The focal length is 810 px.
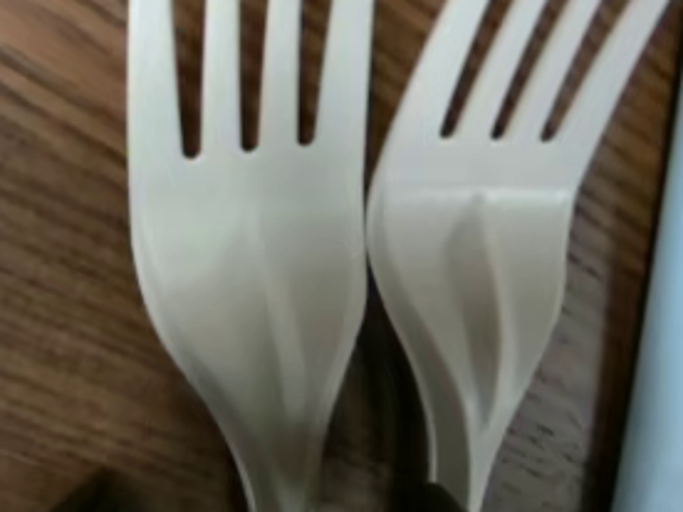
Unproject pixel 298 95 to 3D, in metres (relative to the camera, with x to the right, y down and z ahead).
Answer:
(-0.005, -0.018, 0.088)

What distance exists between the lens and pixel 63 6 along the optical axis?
0.08 m

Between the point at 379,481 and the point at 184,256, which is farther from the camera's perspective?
the point at 379,481

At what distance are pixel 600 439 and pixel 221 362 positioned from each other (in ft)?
0.19

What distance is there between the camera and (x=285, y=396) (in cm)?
9.5

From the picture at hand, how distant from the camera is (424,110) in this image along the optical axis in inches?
3.65

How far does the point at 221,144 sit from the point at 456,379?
4.1 cm

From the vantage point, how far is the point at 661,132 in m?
0.11

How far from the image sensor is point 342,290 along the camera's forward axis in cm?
9.4

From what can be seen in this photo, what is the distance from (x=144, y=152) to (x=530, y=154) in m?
0.04

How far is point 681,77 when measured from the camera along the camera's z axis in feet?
0.34

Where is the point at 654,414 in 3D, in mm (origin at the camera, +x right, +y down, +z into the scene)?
(41, 21, 112)

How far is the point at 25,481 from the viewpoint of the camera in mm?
94

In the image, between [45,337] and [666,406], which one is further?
[666,406]

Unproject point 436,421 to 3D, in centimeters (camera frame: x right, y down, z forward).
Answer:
(1.2, 2.1, 10.3)

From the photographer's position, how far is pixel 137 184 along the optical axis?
86 millimetres

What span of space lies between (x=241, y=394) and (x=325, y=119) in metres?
0.03

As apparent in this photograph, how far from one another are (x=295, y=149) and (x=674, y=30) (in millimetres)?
50

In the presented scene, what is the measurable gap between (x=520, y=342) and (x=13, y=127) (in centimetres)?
6.5

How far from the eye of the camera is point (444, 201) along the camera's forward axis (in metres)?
0.10
